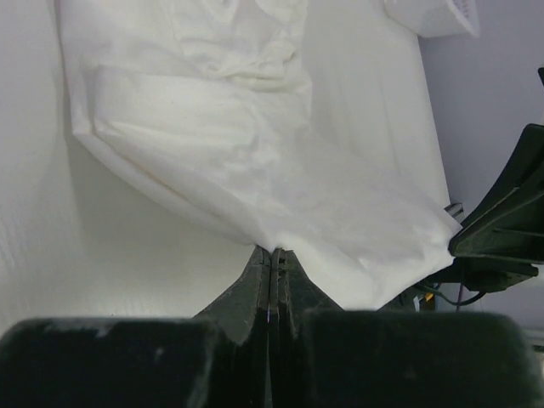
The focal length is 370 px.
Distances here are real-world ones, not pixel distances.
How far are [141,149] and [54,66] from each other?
8.0 cm

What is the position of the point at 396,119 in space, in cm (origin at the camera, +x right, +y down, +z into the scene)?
(20.5, -13.9, 59.7)

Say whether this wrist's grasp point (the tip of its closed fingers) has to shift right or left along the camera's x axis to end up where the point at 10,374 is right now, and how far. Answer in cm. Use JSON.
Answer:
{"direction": "left", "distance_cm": 2.2}

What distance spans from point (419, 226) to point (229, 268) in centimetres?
15.1

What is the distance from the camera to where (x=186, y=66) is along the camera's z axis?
25.6cm

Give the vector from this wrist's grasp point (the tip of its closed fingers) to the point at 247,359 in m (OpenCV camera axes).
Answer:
(-0.004, 0.002, -0.100)

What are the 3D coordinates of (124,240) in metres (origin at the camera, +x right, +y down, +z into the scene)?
(-0.095, 0.024, 0.238)

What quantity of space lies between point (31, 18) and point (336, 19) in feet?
1.236

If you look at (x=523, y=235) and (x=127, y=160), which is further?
(x=523, y=235)

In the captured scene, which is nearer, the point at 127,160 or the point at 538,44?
the point at 127,160

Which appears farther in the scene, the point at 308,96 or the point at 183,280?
the point at 308,96

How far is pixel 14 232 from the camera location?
19.5cm

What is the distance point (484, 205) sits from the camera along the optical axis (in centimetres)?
27.8

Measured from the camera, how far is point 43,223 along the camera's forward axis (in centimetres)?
20.5

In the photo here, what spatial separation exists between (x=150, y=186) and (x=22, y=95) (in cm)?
8.6

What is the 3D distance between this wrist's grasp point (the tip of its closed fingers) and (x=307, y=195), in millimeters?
104

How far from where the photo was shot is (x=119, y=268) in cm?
23.4

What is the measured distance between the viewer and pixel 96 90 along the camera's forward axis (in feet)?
0.675

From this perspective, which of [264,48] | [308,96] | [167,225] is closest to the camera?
[167,225]

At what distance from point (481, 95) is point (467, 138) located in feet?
0.298

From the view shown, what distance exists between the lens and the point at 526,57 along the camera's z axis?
693mm

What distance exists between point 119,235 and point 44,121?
0.078 metres

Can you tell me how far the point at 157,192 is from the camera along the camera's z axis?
205 mm

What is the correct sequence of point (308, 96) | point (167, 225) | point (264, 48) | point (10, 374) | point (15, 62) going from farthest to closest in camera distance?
point (308, 96), point (264, 48), point (167, 225), point (15, 62), point (10, 374)

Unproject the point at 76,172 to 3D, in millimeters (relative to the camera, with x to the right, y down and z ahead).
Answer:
(-117, -19, 221)

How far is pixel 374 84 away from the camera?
55.0 centimetres

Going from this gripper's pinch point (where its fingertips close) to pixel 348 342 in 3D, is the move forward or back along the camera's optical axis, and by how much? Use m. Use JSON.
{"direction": "back", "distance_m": 0.118}
